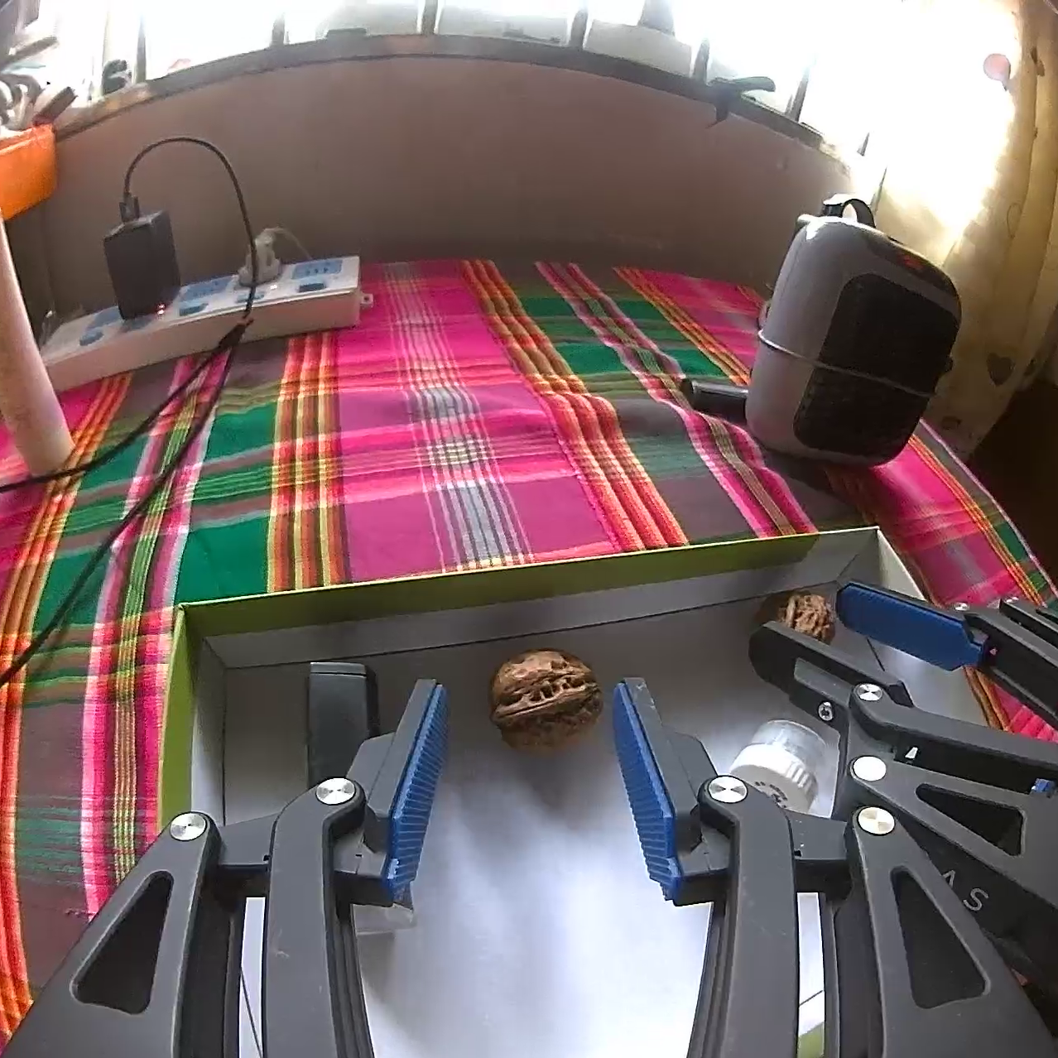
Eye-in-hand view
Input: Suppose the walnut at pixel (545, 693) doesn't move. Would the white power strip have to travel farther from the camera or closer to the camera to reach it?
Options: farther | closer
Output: closer
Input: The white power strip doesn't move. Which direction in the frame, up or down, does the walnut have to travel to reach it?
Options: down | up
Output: up
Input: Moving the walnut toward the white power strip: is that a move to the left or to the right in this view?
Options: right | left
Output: left
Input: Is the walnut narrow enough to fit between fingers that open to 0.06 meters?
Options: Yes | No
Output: Yes
